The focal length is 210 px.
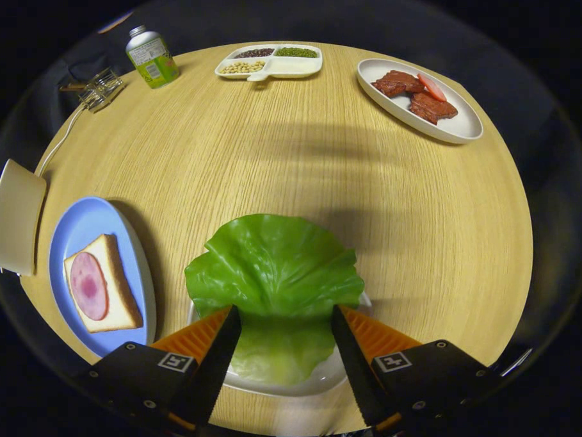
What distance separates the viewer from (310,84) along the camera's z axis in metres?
0.217

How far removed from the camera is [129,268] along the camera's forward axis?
0.151m

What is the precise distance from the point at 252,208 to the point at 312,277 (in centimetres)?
8.3

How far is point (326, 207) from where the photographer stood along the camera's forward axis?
0.172 m

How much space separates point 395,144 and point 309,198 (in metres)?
0.115

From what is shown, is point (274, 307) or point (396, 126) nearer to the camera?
point (274, 307)

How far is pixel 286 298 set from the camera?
0.128 m

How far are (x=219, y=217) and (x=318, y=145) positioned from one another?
119mm

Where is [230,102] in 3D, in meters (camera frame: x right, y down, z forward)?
(-0.074, -0.166, 0.215)

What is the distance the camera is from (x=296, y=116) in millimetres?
201

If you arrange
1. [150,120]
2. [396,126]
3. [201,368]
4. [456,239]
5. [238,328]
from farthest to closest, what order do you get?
[150,120], [396,126], [456,239], [238,328], [201,368]

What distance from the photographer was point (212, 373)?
69 mm

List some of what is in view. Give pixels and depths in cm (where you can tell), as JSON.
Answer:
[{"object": "blue plate", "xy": [81, 227]}, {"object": "round pink ham slice", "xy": [88, 286]}, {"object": "cream toaster", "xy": [15, 217]}, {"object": "white tray", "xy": [315, 379], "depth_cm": 11.9}, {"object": "round wooden table", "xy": [283, 153], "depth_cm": 18.8}, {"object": "green can", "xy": [152, 57]}]

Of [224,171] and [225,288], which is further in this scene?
[224,171]

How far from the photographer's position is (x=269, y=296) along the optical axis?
12.9 centimetres

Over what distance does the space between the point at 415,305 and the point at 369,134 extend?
0.629ft

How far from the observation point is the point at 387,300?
0.149 metres

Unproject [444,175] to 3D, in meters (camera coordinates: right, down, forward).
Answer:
(0.161, -0.054, 0.174)
